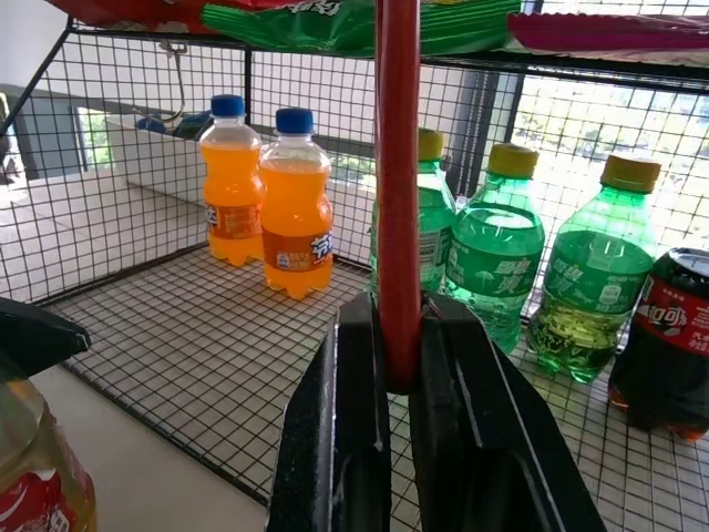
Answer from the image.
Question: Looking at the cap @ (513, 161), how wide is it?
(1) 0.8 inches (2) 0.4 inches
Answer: (1)

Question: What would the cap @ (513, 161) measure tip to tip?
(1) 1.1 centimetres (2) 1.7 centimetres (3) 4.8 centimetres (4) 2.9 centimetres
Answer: (4)

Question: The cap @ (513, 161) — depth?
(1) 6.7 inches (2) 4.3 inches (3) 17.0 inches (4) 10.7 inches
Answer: (4)

